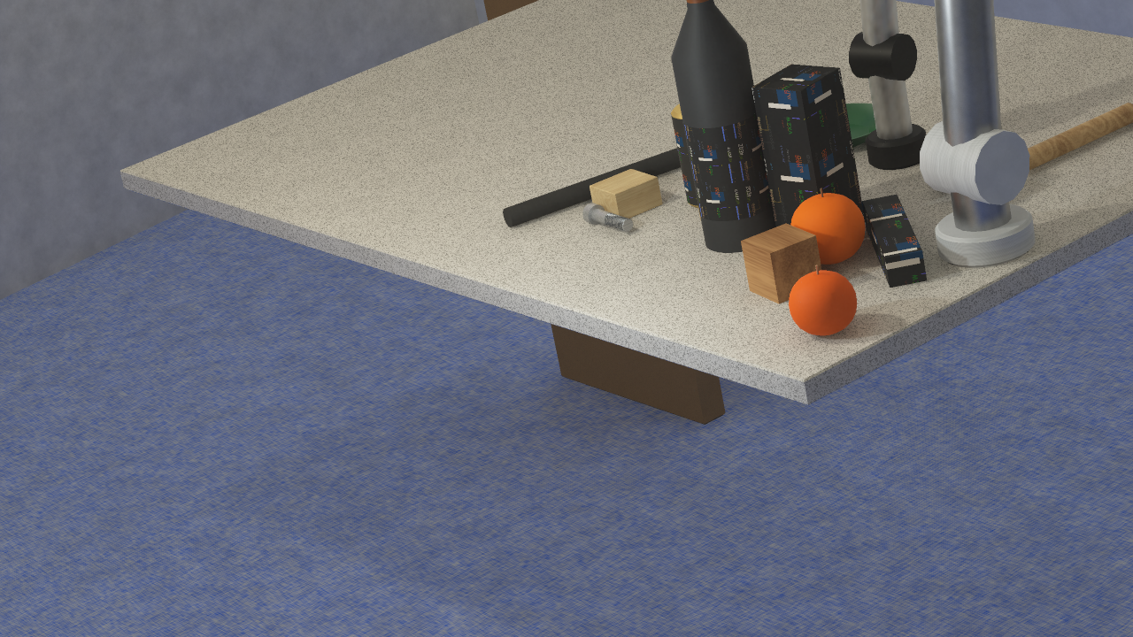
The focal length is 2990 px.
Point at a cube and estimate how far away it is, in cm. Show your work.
Location: (779, 260)
Edges: (746, 270), (819, 257)
Apparent span = sqrt((819 - 746)^2 + (270 - 257)^2) = 74 px
Physical span ≈ 8.2 cm
Depth = focal length * physical span / apparent span = 2990 * 8.2 / 74 = 331.3 cm
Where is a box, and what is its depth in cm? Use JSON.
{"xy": [894, 241], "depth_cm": 330.8}
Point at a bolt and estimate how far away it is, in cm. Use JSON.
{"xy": [605, 218], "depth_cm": 360.7}
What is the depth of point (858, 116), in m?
3.791
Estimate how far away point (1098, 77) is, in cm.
378.7
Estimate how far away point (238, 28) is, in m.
6.913
